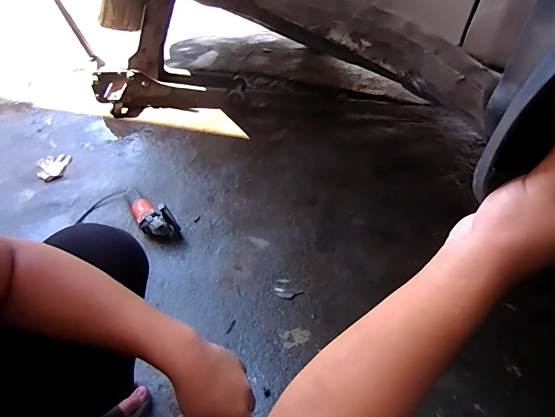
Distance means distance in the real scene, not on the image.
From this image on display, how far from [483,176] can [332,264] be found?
0.760m

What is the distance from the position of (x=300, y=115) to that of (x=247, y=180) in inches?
20.93

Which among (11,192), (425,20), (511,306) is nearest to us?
(425,20)

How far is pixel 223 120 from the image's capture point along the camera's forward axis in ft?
5.383

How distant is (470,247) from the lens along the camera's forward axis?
262 millimetres

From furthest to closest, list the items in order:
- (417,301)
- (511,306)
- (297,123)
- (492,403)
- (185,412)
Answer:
1. (297,123)
2. (511,306)
3. (492,403)
4. (185,412)
5. (417,301)

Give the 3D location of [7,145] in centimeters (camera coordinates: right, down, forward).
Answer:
(-117.1, -27.4, 155.3)

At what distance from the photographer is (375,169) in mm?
1350

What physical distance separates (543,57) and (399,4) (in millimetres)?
156

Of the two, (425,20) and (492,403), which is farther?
(492,403)

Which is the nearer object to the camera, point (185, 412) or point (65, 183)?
point (185, 412)

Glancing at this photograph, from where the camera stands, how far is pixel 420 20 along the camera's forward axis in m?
0.331

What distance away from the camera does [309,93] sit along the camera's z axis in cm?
189.5

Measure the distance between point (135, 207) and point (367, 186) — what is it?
78.3cm

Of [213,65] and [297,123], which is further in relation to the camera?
[213,65]

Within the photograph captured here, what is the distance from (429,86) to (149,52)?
5.168 feet

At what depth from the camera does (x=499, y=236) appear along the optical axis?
0.816 ft

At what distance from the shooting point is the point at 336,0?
1.372 ft

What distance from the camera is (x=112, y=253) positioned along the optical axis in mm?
541

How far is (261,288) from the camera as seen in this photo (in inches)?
37.80

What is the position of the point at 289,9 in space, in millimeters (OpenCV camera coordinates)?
(18, -287, 517)

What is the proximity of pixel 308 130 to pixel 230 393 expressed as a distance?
1.295m

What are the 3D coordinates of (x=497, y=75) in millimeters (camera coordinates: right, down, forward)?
(172, -104, 280)
